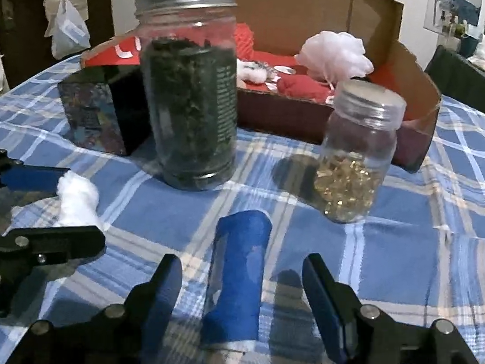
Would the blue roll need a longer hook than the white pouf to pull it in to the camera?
no

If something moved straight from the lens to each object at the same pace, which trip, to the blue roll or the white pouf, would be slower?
the white pouf

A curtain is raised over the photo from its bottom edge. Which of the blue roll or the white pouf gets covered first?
the blue roll

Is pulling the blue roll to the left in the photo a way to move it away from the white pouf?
yes

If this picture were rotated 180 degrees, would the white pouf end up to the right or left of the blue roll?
left

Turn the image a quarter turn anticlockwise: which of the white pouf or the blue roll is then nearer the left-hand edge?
the white pouf

